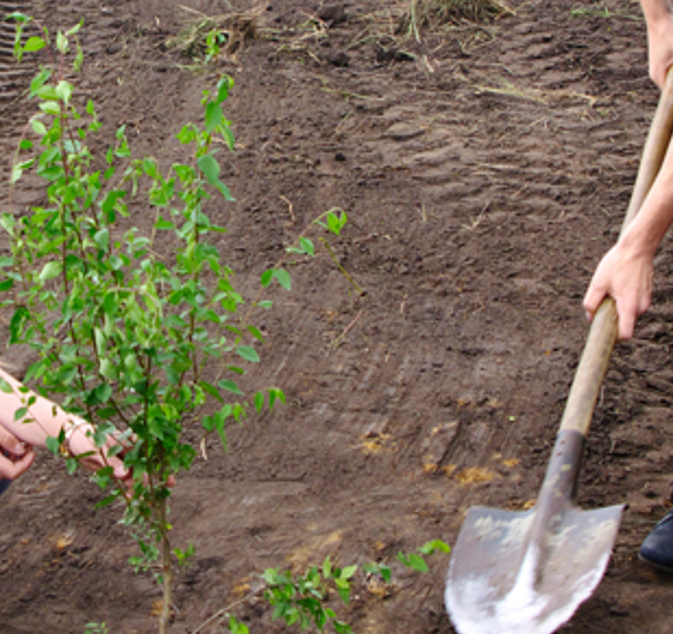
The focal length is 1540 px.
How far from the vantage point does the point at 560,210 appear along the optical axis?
4785 millimetres

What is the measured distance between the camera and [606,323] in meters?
3.26

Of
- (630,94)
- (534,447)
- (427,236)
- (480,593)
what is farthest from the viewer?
(630,94)

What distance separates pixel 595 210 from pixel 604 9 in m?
1.76

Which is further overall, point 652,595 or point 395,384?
point 395,384

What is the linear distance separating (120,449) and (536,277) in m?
2.22

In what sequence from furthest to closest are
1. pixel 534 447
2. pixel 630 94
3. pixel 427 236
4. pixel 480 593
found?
pixel 630 94 > pixel 427 236 > pixel 534 447 > pixel 480 593

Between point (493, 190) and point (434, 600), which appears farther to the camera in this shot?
point (493, 190)

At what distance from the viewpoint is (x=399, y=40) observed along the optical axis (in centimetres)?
601

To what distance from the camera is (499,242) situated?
4.63 metres

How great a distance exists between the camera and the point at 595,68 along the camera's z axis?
574cm

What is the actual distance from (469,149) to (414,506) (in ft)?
6.47

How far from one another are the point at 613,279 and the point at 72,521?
1.30 meters

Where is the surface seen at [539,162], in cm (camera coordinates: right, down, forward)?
(66, -51, 507)

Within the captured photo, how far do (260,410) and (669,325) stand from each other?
46.8 inches

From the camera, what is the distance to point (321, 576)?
3052 mm

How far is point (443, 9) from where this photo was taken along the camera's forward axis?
6.18m

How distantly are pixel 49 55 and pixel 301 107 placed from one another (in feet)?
4.01

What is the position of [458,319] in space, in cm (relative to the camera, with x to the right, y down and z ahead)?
(33, 0, 427)

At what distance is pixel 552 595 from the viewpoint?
2.93m

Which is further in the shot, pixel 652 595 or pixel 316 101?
pixel 316 101

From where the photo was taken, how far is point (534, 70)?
575 cm

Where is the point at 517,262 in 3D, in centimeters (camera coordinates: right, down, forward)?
(52, -16, 452)
